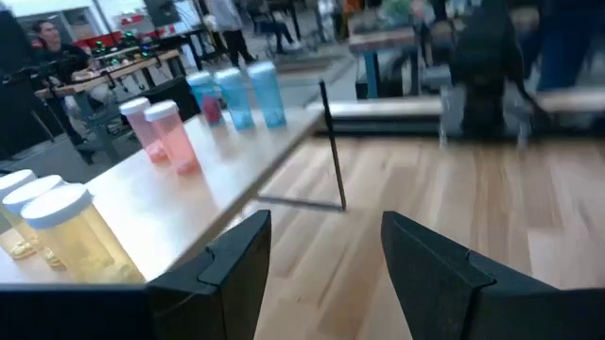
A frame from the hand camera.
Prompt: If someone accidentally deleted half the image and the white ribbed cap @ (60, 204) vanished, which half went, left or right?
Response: left

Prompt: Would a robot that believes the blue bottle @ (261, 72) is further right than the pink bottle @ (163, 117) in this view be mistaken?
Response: no

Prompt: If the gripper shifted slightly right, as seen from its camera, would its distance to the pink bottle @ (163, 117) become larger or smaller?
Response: larger

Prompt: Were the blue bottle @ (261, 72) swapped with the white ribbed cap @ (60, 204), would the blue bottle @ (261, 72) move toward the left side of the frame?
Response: yes

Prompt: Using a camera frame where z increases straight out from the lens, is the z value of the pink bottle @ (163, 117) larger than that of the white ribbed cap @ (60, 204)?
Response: yes

